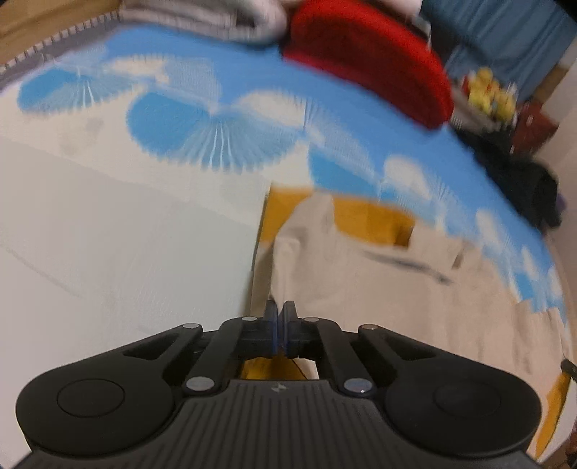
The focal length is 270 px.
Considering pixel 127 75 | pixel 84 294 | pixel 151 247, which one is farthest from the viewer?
pixel 127 75

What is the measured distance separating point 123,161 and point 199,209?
124mm

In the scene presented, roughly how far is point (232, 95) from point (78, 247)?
0.373 m

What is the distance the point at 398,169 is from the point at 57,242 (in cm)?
57.5

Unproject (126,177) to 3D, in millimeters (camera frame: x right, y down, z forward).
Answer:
(-178, -73, 264)

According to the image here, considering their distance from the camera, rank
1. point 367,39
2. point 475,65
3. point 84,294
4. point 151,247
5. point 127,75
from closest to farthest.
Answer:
point 84,294, point 151,247, point 127,75, point 367,39, point 475,65

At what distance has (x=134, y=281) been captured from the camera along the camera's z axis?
21.0cm

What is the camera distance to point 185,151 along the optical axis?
317mm

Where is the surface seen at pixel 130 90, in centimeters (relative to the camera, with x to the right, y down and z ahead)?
(-26.1, -26.2, 35.3)

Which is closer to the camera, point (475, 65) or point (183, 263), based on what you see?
point (183, 263)

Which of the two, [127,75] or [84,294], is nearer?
[84,294]

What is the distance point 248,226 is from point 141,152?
6.75 inches

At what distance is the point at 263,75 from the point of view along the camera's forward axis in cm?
52.8

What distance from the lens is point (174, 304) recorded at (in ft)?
0.701

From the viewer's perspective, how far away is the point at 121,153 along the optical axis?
0.279 metres

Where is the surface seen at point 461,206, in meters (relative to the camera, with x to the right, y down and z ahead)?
(0.442, -0.083, 0.540)

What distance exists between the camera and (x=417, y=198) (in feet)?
1.530

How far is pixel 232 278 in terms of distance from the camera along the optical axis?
246 millimetres

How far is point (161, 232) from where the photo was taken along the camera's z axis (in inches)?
9.66

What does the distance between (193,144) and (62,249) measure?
21.3 centimetres

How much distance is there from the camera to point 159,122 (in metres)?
0.331

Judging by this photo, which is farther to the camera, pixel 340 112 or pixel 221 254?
pixel 340 112

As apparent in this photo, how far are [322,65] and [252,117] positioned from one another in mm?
431
